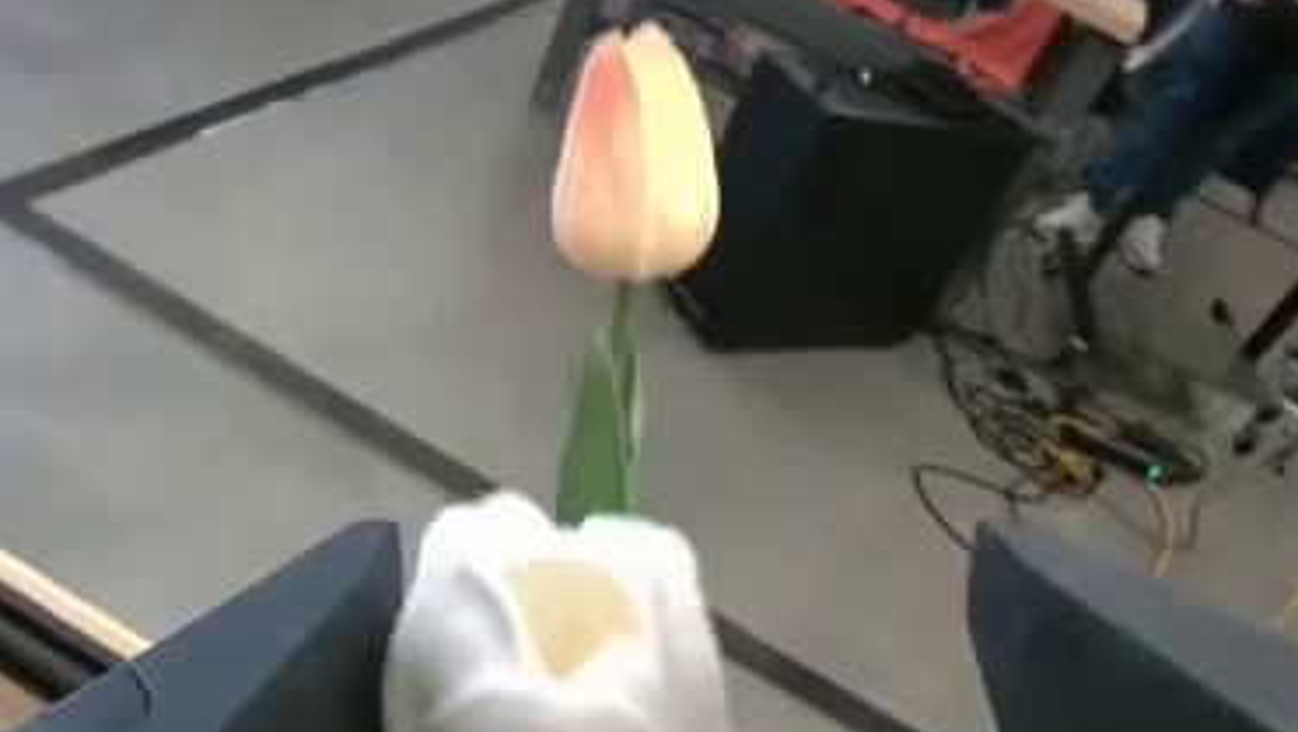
(1) If a depth image from this camera shows near things brighter, would the peach tulip seen at column 635, row 152 appear darker than the white tulip seen at column 561, row 695?
Solution: Yes.
(2) When painting this scene from back to front, would the white tulip seen at column 561, row 695 be painted before the peach tulip seen at column 635, row 152?
Solution: No.
